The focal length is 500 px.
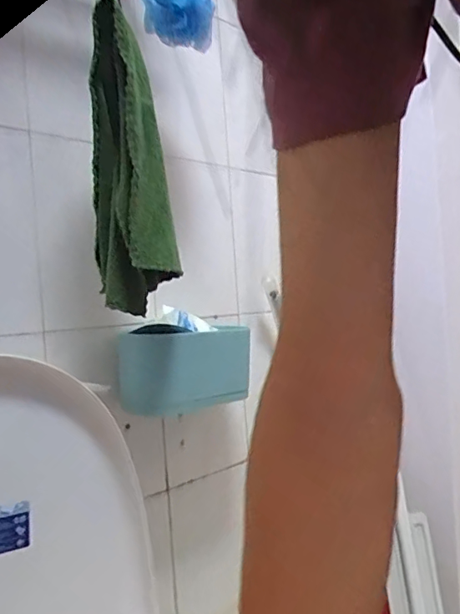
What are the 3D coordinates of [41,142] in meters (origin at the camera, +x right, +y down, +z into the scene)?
(-0.299, -0.261, 0.803)

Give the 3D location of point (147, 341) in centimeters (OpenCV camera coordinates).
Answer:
(-12.7, 5.3, 77.1)

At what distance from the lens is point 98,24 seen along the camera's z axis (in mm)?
657

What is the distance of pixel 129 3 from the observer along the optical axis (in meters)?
0.895

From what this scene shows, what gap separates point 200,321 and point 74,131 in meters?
0.420

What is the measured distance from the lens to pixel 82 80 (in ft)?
3.160

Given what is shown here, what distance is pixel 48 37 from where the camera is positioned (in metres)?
0.871

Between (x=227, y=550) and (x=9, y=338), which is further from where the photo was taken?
(x=227, y=550)

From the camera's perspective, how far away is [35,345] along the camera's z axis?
0.768m

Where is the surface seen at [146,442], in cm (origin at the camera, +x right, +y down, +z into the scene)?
(-14.7, 23.8, 87.7)

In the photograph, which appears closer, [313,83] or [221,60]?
[313,83]

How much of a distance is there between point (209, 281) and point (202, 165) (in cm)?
23.4

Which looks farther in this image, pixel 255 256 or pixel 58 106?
pixel 255 256

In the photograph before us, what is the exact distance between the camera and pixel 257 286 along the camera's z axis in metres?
1.117

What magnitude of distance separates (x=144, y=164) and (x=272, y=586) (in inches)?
22.05

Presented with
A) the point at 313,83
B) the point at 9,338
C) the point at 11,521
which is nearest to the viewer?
the point at 313,83

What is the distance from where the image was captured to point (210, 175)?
3.364 ft

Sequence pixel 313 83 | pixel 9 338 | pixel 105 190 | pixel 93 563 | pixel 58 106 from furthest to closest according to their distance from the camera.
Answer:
pixel 58 106
pixel 9 338
pixel 105 190
pixel 93 563
pixel 313 83

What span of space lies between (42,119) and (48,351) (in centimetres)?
37.6

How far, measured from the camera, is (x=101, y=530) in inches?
24.96

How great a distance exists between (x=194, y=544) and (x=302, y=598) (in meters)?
0.781

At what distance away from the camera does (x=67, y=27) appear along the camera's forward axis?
3.087 ft

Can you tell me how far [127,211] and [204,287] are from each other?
1.236ft
